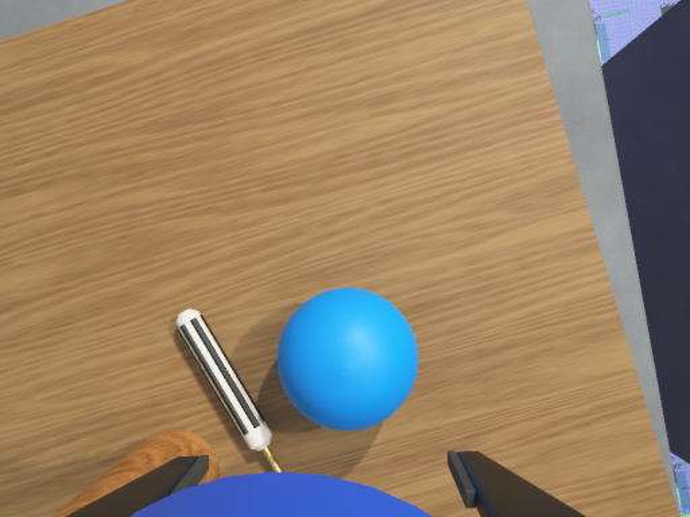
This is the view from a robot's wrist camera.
1. Between the ball at x=347, y=358 and the screwdriver at x=225, y=383, which is further from where the shot was taken?
The screwdriver
2. Between the spot at pixel x=409, y=385 and the spot at pixel x=202, y=7, which is further from where the shot was taken?
The spot at pixel x=202, y=7
3. How far is the spot at pixel x=50, y=16 from where the picture was taken in centimetres?
25.7 cm
